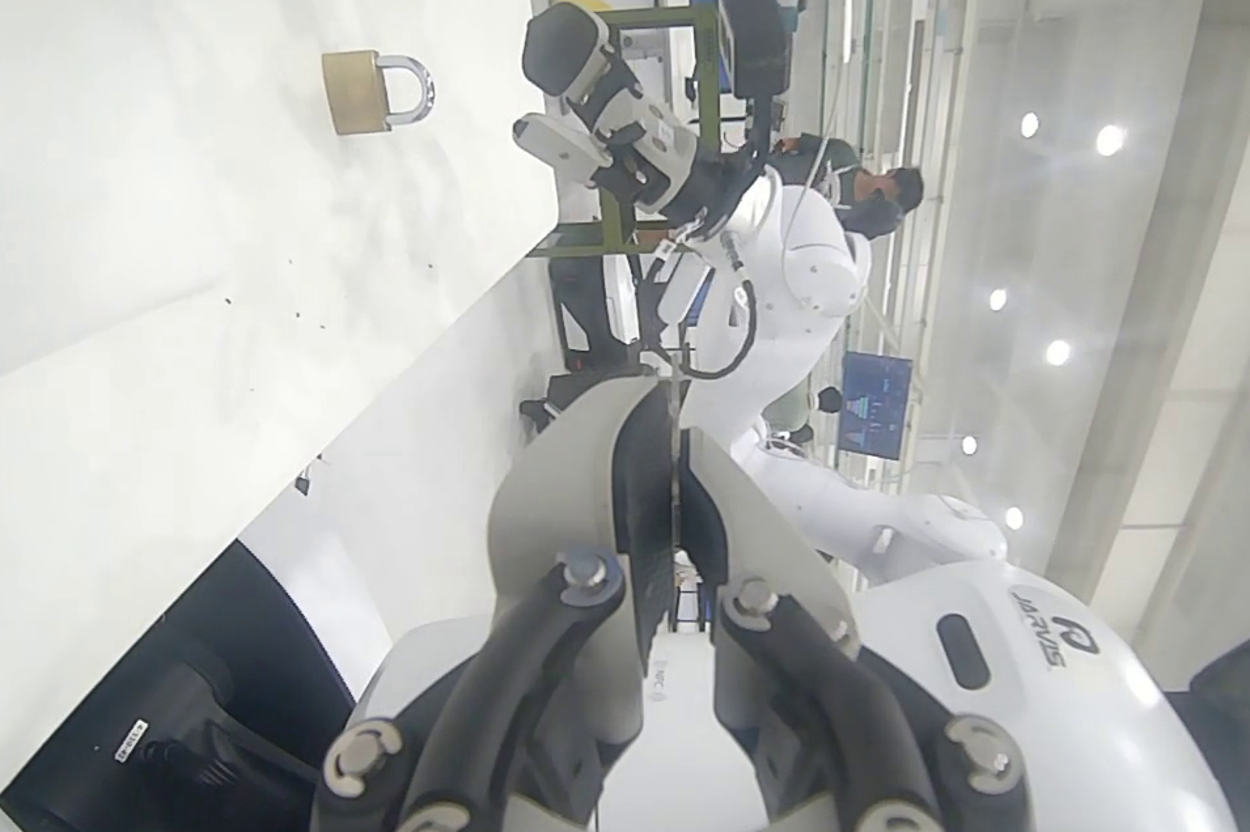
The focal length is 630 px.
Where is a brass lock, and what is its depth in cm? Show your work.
Position in the image: (356, 92)
Opposite edges: (376, 53), (382, 131)
Span in pixels = √((382 − 376)² + (131 − 53)²) = 78 px
Real span ≈ 4.3 cm
Distance = focal length × real span ÷ span in pixels = 630 × 4.3 ÷ 78 = 34.7 cm
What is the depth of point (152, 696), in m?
0.598
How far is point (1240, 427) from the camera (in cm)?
386.8
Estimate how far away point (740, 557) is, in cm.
9.9
